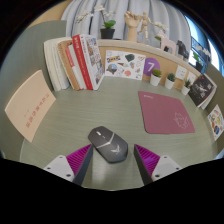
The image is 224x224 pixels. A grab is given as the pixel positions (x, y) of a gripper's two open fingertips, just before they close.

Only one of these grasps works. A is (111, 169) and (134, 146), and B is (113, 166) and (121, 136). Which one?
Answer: B

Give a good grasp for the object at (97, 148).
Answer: [[95, 155], [120, 135]]

